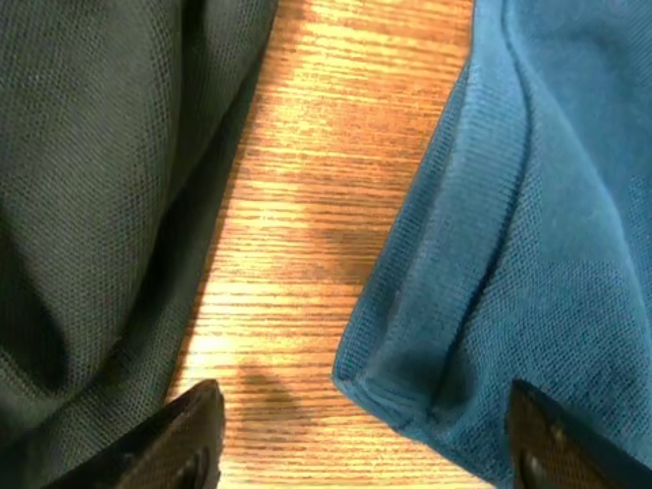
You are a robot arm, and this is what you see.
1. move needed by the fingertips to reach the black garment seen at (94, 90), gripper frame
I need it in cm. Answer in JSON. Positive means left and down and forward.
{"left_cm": 4.8, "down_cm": -6.3, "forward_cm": 1.2}
